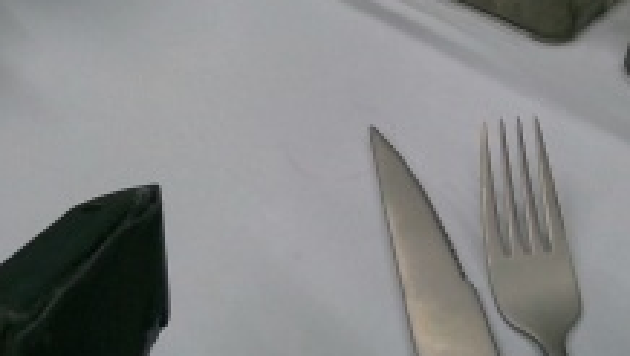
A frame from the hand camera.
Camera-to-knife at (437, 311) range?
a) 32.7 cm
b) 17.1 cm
b

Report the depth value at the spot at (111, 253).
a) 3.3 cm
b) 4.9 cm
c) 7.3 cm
c

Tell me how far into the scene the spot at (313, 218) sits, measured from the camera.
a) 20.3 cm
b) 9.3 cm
a

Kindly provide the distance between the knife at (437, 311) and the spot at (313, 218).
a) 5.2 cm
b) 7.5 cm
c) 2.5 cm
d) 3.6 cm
a

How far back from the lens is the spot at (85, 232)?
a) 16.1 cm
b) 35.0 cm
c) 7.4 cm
c

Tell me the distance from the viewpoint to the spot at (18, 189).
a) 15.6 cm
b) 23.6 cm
b

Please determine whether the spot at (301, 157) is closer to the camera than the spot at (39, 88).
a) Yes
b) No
a

